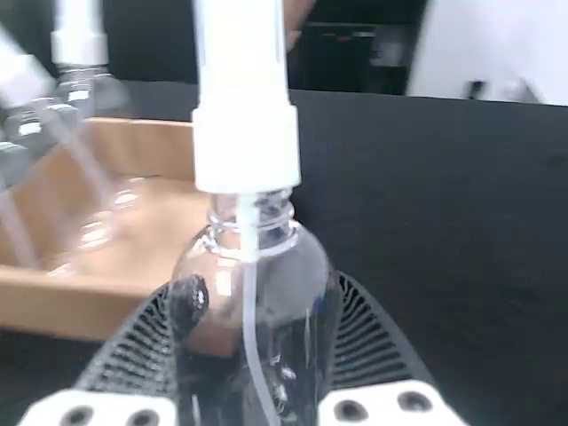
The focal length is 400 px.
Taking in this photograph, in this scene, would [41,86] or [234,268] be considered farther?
[41,86]

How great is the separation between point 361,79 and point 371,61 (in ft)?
0.278

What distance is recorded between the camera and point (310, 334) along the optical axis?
0.313 feet

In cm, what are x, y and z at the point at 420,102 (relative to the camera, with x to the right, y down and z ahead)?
(14.8, -11.1, 42.3)

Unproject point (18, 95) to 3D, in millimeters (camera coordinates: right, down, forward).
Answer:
(-141, -61, 218)

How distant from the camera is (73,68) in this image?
0.255 m

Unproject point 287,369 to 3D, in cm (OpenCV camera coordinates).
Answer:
(0.2, 3.8, 9.5)

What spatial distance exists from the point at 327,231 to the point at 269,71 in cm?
21.1

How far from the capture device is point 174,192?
0.325 metres

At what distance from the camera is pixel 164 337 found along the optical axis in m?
0.098

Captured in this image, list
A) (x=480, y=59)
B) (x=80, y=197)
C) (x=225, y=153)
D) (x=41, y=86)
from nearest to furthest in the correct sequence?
(x=225, y=153) < (x=41, y=86) < (x=80, y=197) < (x=480, y=59)

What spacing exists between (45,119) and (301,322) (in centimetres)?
21.4

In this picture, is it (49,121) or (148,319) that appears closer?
(148,319)

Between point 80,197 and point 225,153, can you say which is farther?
point 80,197

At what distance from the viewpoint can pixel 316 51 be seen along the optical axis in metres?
1.702

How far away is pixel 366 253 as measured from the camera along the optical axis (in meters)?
0.265

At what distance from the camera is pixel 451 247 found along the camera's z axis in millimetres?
265

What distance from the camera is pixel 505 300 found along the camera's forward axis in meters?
0.236

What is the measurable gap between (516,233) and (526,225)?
0.044 ft

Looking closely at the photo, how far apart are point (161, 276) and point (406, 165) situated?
8.45 inches

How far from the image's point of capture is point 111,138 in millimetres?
316

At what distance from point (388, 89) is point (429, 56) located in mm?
246

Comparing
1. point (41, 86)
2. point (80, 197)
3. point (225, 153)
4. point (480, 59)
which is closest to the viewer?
point (225, 153)
